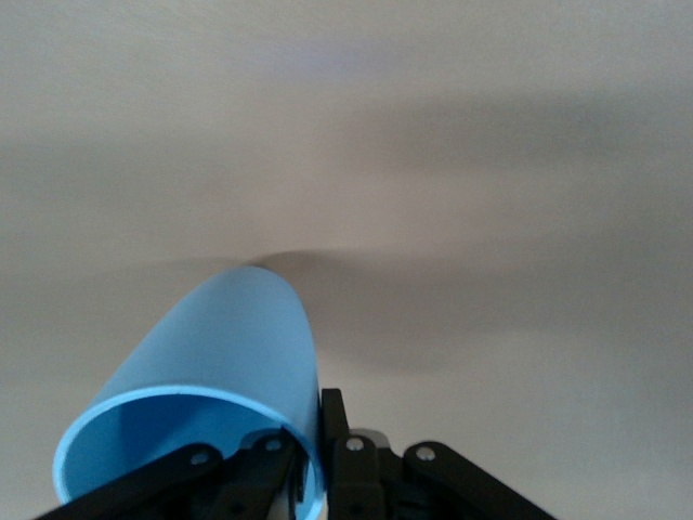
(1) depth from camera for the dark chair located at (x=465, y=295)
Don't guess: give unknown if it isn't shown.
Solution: unknown
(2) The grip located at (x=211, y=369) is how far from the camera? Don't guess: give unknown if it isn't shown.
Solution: 4.6 inches
